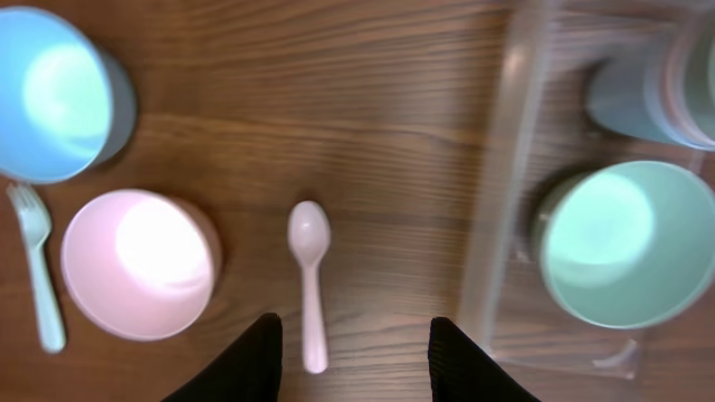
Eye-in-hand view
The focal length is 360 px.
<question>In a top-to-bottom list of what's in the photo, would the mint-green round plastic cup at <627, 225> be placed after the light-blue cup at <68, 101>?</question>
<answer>Yes.</answer>
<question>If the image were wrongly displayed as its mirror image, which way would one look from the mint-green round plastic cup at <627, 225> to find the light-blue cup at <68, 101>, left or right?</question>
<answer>Right.</answer>
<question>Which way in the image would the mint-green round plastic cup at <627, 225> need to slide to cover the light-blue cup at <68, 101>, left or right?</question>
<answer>Left.</answer>
